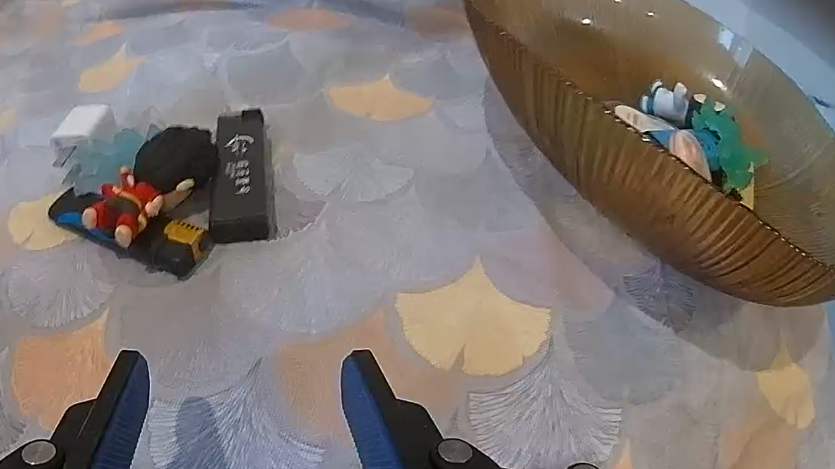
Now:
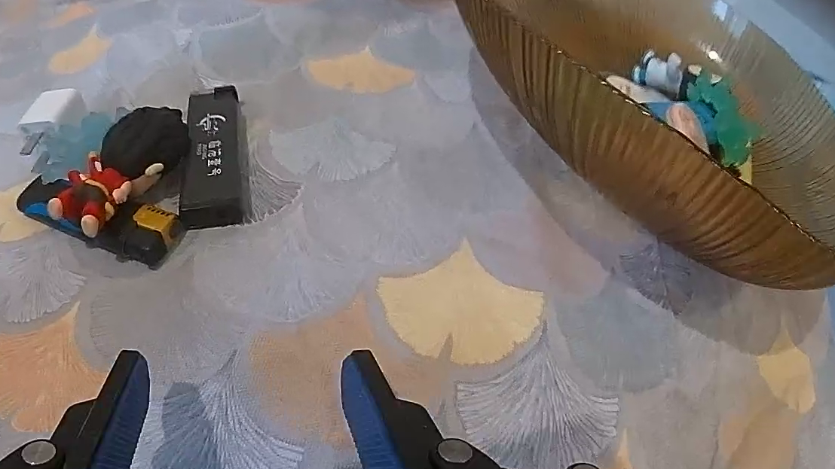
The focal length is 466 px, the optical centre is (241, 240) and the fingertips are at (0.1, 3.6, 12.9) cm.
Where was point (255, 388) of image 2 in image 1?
[279, 394]
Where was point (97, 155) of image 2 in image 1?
[130, 170]
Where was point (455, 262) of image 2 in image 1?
[468, 279]
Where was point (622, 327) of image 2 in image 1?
[626, 343]
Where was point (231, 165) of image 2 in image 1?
[258, 184]
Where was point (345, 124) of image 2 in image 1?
[366, 149]
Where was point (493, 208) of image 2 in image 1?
[504, 228]
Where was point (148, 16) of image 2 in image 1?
[177, 38]
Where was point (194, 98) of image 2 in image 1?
[222, 119]
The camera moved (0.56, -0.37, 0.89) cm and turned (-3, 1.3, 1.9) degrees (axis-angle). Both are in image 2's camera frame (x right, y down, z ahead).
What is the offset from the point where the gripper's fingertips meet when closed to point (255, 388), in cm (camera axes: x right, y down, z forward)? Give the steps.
Same point in image 1: (279, 394)
Lens distortion: small
With the camera's turn undone = (279, 394) rotated by (3, -1.3, -1.9) degrees = (272, 366)
Parallax in y = 366 − 388 = -22 px
Pixels from centre = 366 − 240 = 126 px
Depth = (focal length × move down − pixels from centre × move ahead) / parallax = (466 × (-0.37) − 126 × 0.89) / (-22) = (-172.42 − 112.14) / (-22) = -284.56 / (-22) = 12.9 cm
Right of the camera ≈ 0.4 cm
Down from the camera ≈ 4.3 cm
Offset = (right, down, depth) − fingertips = (0.4, 4.3, 12.9) − (0.1, 3.6, 12.9) = (0.3, 0.7, 0.0) cm
If I closed now, would that point be between the fingertips? yes
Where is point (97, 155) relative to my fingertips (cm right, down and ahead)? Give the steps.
Same point in image 1: (130, 170)
Lens distortion: too large to triangulate
Depth ≈ 18.8 cm
Right of the camera ≈ -6.1 cm
Down from the camera ≈ -3.6 cm
Offset = (right, down, depth) − fingertips = (-6.1, -3.6, 18.8) − (0.1, 3.6, 12.9) = (-6.2, -7.2, 5.9) cm
If I closed now, would that point be between the fingertips? no
